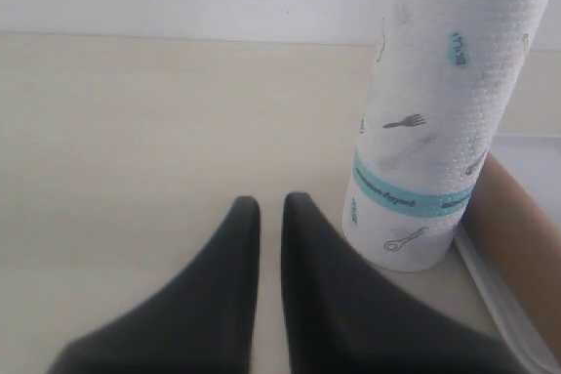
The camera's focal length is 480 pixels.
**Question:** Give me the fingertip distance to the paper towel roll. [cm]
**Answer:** 17.4 cm.

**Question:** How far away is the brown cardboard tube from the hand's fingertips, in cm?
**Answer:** 25.6 cm.

